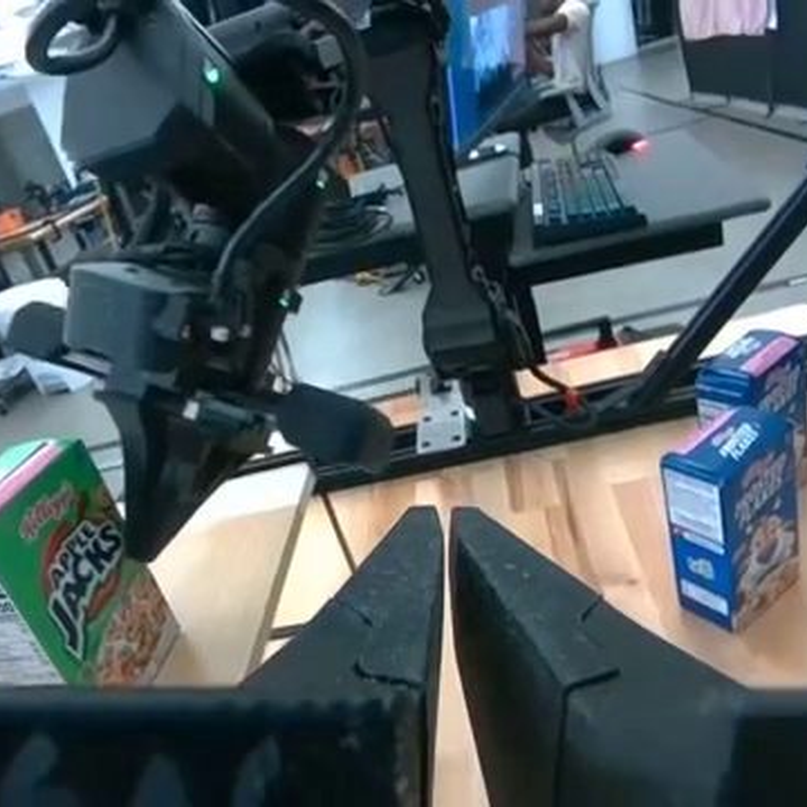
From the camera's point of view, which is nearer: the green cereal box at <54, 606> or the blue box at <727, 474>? green cereal box
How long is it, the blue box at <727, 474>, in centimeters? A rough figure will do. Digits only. 14
